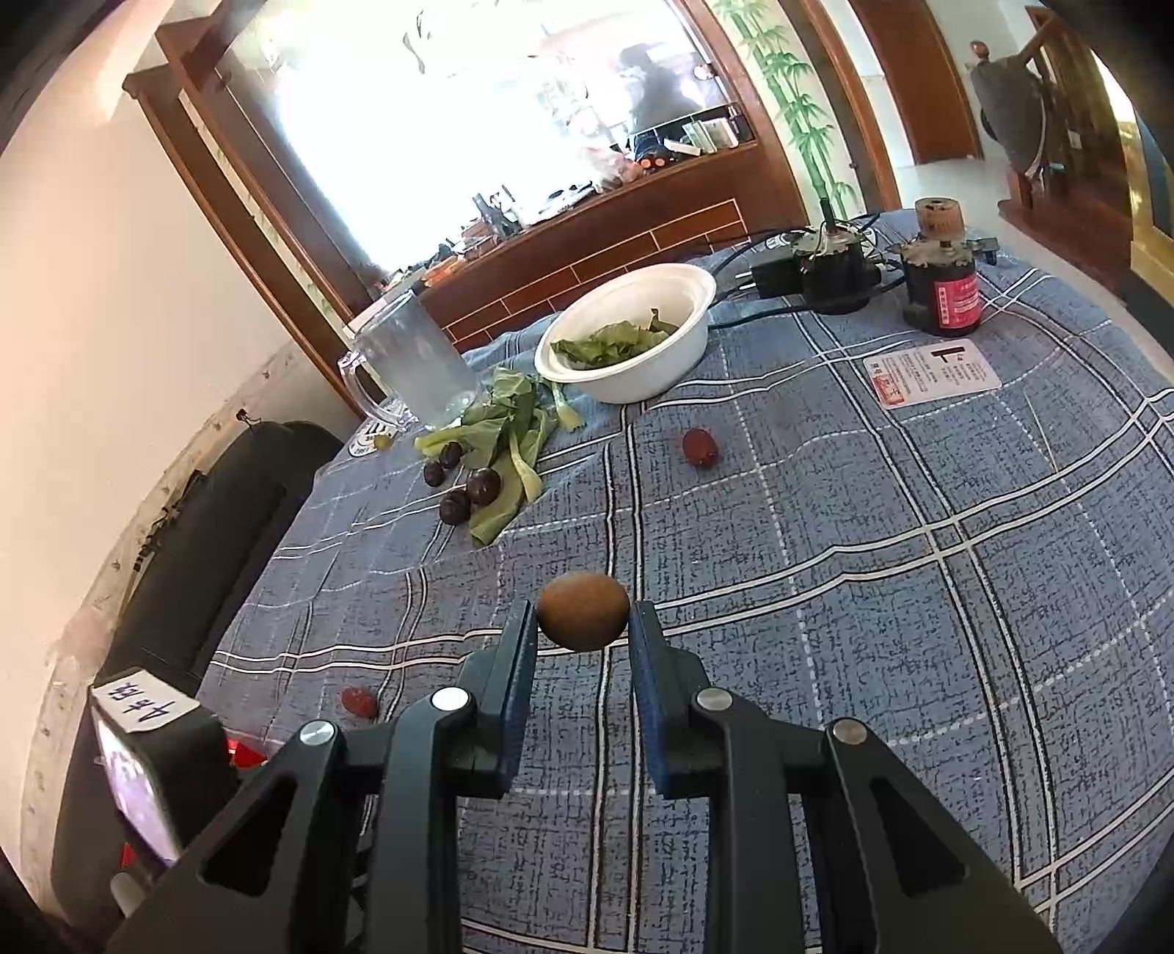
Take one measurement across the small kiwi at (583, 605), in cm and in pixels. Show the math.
Physical size ≈ 2.2 cm
Opposite edges: (583, 572), (583, 652)
Size in pixels = 652 - 572 = 80 px
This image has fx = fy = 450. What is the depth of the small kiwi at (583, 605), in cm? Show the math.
Distance from the camera = focal length * physical size / size in pixels = 450 * 2.2 / 80 = 12.4 cm
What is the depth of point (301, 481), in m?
1.14
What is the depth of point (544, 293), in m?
0.98
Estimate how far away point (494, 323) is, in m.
1.06
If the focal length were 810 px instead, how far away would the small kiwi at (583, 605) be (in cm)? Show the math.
Distance from the camera = focal length * physical size / size in pixels = 810 * 2.2 / 80 = 22.3 cm
